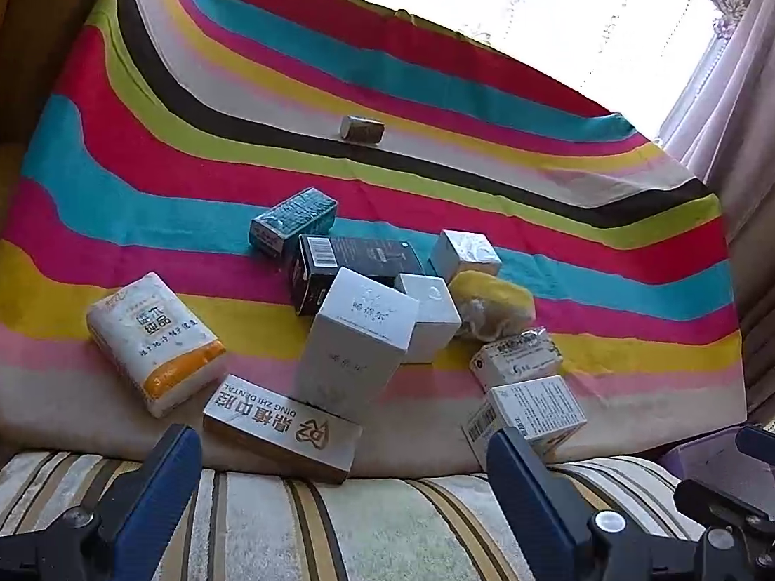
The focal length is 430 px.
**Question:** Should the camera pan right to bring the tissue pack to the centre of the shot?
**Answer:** No.

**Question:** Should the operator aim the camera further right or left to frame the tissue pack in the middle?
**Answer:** Left.

